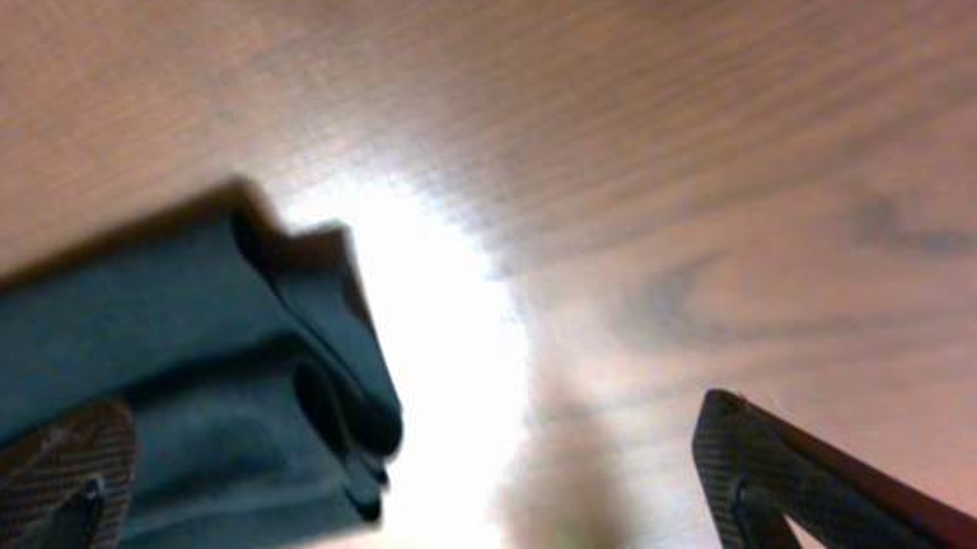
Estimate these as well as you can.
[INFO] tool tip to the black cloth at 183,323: 0.142 m
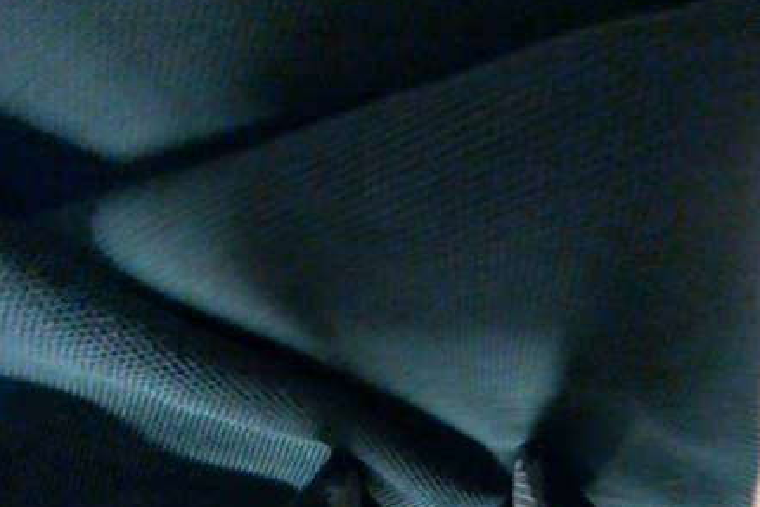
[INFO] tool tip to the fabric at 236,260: 0.050 m
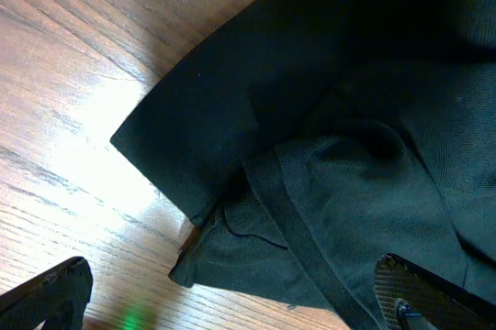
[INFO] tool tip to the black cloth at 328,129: 0.105 m
